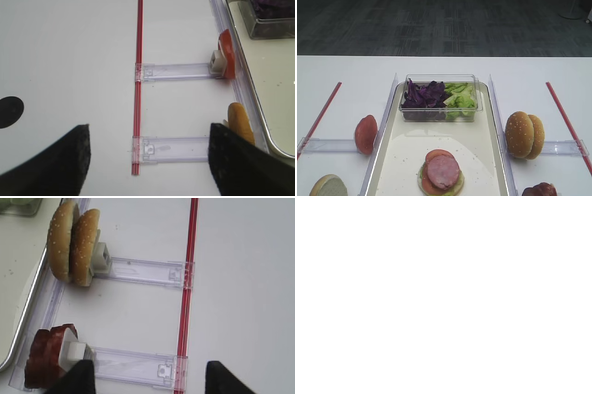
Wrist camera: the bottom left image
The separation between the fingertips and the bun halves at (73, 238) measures 23.7 cm.
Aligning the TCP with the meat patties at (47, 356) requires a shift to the left.
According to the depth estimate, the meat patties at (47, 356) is 26.6 cm from the camera.
